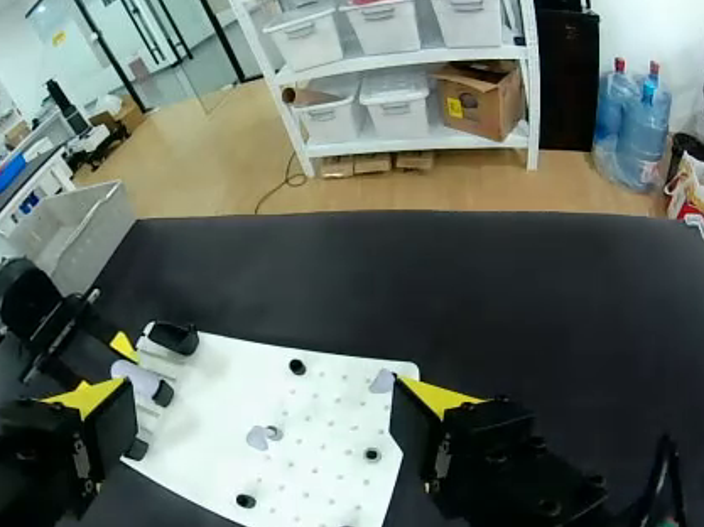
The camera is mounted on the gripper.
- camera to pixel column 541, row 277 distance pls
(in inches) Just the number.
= 12
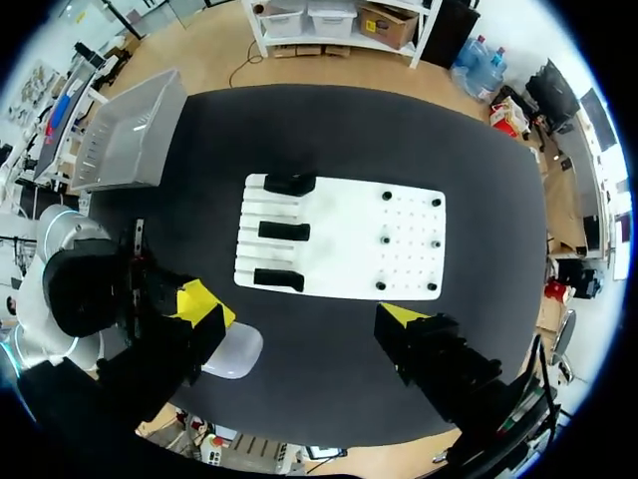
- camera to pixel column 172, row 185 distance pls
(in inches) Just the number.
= 12
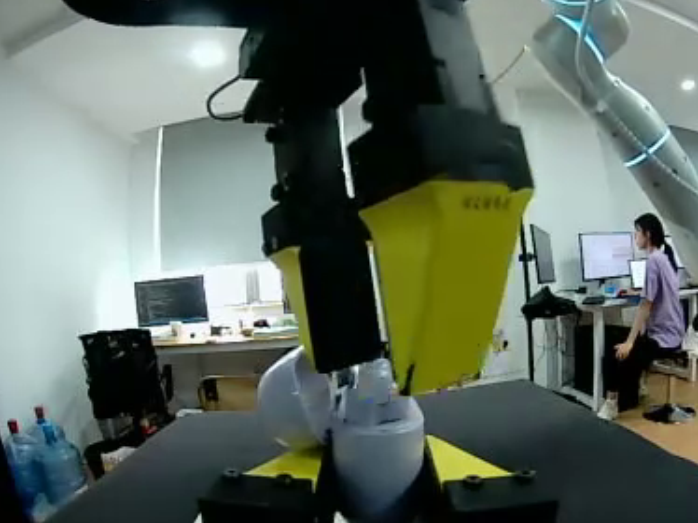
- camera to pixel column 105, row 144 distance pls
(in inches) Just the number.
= 105
